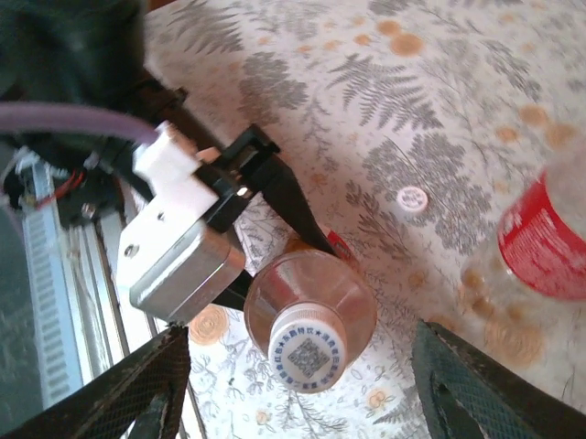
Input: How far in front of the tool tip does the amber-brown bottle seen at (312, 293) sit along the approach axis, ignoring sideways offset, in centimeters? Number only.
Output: 6.2
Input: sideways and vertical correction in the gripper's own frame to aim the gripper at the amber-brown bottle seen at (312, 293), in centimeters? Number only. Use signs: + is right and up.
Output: (0.6, -3.2)
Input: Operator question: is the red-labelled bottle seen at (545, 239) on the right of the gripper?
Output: Yep
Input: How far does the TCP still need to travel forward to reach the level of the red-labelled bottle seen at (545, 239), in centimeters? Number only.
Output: 8.0
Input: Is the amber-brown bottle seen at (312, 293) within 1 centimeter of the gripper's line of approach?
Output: Nope
